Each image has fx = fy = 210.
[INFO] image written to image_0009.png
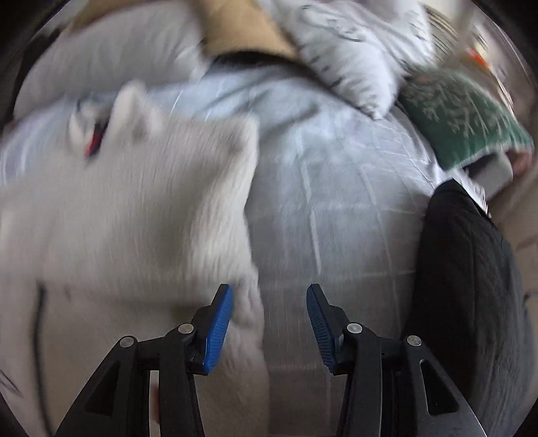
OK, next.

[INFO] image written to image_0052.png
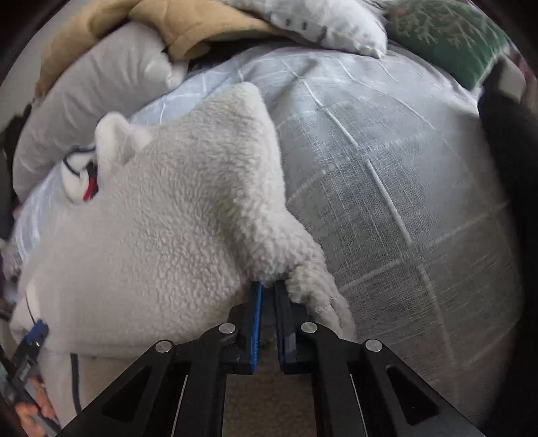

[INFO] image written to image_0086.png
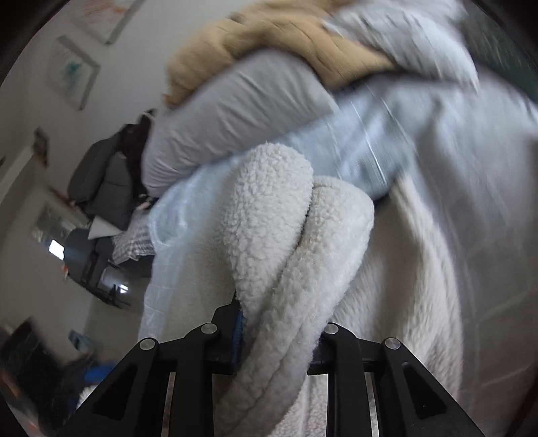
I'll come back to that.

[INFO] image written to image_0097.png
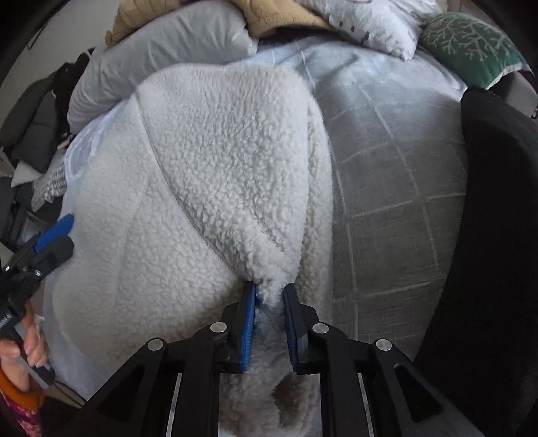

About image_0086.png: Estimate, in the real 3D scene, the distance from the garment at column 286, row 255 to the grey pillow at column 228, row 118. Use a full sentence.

The distance separating the garment at column 286, row 255 and the grey pillow at column 228, row 118 is roughly 0.476 m.

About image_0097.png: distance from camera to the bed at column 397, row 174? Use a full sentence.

The depth at the bed at column 397, row 174 is 0.158 m.

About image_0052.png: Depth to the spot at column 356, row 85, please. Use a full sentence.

The spot at column 356, row 85 sits 0.167 m from the camera.

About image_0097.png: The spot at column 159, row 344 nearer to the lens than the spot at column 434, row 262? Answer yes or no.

yes

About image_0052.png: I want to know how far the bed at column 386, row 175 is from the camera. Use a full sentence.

The camera is separated from the bed at column 386, row 175 by 0.105 m.

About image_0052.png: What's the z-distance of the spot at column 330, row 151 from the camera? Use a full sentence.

The distance from the camera to the spot at column 330, row 151 is 0.126 m.

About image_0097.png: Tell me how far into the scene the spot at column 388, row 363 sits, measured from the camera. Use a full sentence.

The spot at column 388, row 363 appears at a camera distance of 0.055 m.

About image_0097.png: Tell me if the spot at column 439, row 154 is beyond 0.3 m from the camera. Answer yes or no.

no

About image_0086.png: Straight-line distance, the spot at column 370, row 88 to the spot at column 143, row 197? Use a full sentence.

The spot at column 370, row 88 and the spot at column 143, row 197 sit about 1.200 m from each other.

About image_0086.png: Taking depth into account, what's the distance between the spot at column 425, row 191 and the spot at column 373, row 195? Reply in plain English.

Straight-line distance, the spot at column 425, row 191 to the spot at column 373, row 195: 0.074 m.

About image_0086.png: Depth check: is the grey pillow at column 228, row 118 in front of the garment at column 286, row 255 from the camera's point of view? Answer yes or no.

no

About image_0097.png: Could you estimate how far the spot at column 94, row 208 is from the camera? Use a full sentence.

Looking through the camera, the spot at column 94, row 208 is about 0.132 m away.

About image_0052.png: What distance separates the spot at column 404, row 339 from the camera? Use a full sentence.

The spot at column 404, row 339 appears at a camera distance of 0.075 m.

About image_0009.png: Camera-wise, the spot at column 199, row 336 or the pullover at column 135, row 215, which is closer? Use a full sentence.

Of the spot at column 199, row 336 and the pullover at column 135, row 215, the one in front from the camera's view is the spot at column 199, row 336.

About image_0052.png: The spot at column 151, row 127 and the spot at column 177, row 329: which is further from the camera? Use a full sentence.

Ranking the spot at column 151, row 127 and the spot at column 177, row 329 by depth, the farther comes out as the spot at column 151, row 127.

